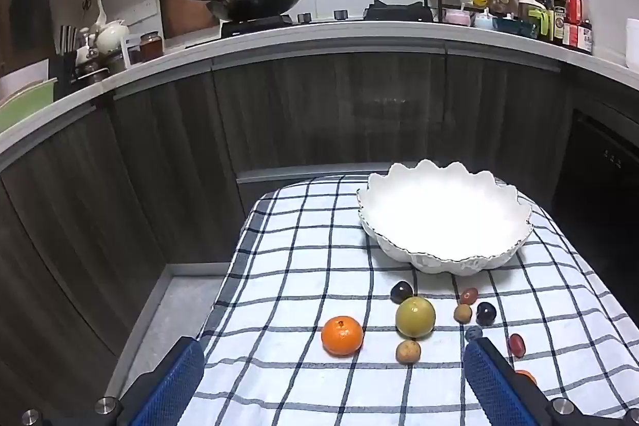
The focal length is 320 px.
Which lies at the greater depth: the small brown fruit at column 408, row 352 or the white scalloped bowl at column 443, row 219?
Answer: The white scalloped bowl.
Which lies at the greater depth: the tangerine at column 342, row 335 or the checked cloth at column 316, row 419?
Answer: The tangerine.
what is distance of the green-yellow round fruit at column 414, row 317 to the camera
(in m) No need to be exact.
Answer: 0.34 m.
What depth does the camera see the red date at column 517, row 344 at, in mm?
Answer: 316 mm.
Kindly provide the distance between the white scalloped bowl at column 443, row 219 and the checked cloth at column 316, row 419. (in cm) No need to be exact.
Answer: 40 cm.
